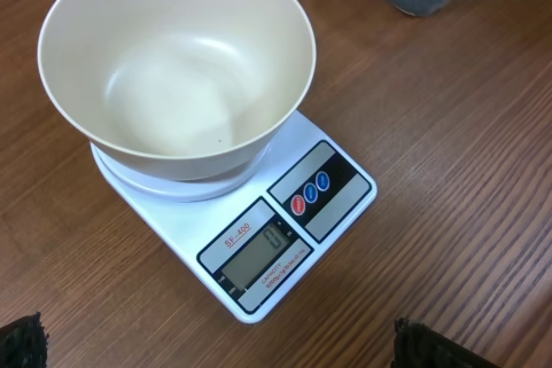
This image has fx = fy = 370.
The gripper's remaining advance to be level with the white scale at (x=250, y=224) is 0.17 m.
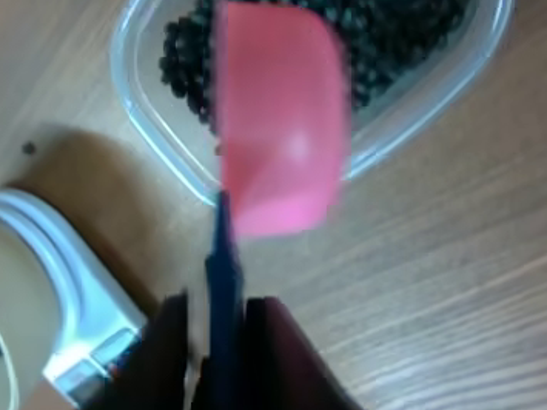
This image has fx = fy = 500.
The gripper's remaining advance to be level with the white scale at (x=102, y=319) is 0.22 m.
